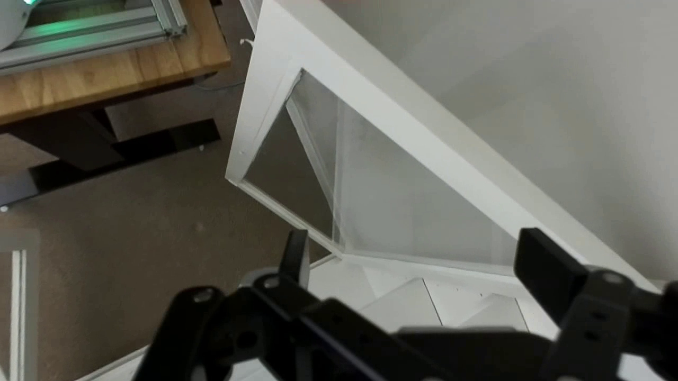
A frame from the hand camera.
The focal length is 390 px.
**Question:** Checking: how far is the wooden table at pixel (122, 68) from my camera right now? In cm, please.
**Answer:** Roughly 57.9 cm from the viewpoint.

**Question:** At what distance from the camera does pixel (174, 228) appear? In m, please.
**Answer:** Estimated at 1.273 m.

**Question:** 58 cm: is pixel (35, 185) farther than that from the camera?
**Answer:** yes

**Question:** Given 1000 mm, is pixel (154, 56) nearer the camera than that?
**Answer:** yes

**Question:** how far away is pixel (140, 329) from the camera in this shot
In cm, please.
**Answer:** About 122.1 cm from the camera.

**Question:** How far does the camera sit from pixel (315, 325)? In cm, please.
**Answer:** 8.9 cm, roughly.

